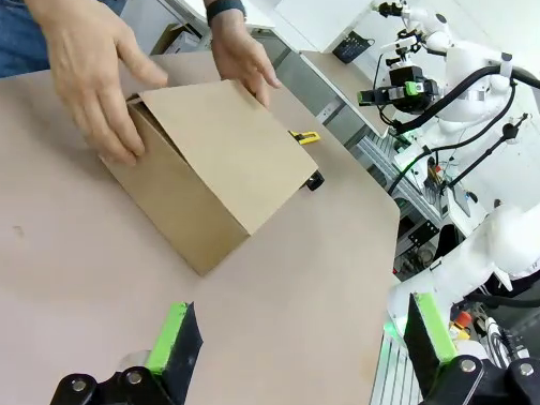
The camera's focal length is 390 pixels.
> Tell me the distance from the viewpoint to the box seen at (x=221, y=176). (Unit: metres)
It's roughly 0.389 metres from the lens.
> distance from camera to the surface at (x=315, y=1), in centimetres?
Somewhere near 196.9 centimetres.
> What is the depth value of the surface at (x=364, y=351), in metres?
The camera is 0.507 metres from the surface at (x=364, y=351).
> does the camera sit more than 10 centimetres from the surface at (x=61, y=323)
Yes.
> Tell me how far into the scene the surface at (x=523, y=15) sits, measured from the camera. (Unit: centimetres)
Around 243.2 centimetres.
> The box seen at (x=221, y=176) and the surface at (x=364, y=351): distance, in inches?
They're about 12.6 inches apart.
